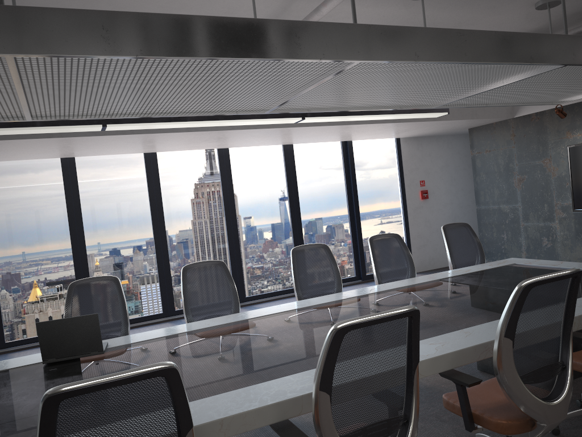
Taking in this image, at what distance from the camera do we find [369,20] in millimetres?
5164

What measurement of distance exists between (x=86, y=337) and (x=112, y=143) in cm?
346

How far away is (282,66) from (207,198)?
5.50 meters

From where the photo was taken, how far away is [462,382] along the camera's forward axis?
244cm

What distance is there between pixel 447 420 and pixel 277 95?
2.49 meters

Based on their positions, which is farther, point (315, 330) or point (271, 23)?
point (315, 330)

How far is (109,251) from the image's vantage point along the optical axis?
7.38m

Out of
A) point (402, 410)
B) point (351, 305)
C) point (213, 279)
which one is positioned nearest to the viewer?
point (402, 410)

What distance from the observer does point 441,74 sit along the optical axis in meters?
3.27

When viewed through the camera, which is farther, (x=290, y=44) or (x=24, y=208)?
(x=24, y=208)

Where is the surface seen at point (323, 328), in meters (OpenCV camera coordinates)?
(0.22, 0.72, 3.32)

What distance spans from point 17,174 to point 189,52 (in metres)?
5.69

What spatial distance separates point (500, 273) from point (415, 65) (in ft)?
7.95

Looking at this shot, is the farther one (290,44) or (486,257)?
(486,257)

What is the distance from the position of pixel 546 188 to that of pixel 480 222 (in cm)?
149

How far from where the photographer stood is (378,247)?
16.6ft

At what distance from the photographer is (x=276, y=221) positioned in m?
8.48

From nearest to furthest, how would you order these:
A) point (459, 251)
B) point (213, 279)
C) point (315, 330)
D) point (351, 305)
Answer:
point (315, 330) < point (351, 305) < point (213, 279) < point (459, 251)

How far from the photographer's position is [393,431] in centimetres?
202

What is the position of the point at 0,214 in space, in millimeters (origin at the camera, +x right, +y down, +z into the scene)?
(-3925, -50, 6818)

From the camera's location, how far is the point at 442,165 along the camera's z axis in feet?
32.3

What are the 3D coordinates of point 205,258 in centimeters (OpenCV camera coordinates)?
(-135, 63, 797)

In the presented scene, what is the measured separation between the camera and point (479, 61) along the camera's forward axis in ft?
9.78
